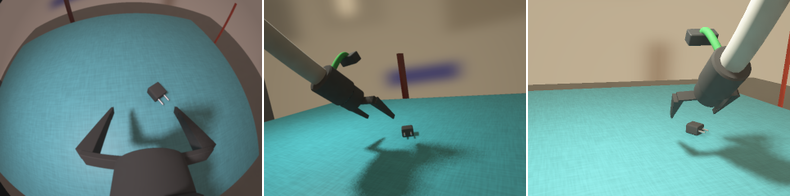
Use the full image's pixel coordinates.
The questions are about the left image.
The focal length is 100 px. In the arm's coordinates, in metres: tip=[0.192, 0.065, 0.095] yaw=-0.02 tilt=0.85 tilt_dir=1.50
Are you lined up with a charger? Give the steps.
Charger: pixel (157, 92)
Spot straight below the gripper: (140, 119)
Gap right in the image: about 0.037 m
Gap up in the image: about 0.058 m
Image right, in the arm's axes = (cos(yaw), sin(yaw)) = (cos(-0.02), sin(-0.02)) = (1.000, -0.020)
Image up, in the arm's axes = (-sin(yaw), cos(yaw)) = (0.020, 1.000)
Move = gap right * image right + gap up * image up = 0.037 * (1.000, -0.020) + 0.058 * (0.020, 1.000) = (0.038, 0.057) m
Goal = tip + move = (0.192, 0.065) + (0.038, 0.057) = (0.230, 0.122) m
Distance to move = sqrt(0.038^2 + 0.057^2) = 0.069 m
Lined up (within 0.02 m)? 0.069 >= 0.02, so no
